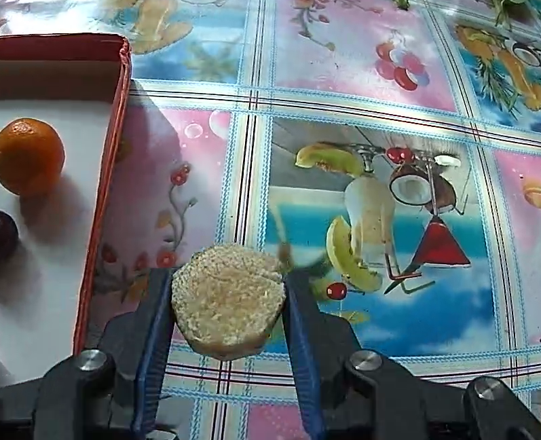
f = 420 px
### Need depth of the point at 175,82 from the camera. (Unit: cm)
Approx. 22.7 cm.

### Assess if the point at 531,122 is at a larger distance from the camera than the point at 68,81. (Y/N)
Y.

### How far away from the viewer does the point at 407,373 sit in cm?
Approx. 7.9 cm.

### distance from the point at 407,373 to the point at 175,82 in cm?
Approx. 20.2 cm.

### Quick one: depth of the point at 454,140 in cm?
Approx. 23.3 cm.

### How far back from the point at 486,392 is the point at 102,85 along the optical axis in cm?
Approx. 14.5 cm.

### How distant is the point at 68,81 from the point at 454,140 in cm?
Approx. 23.2 cm.

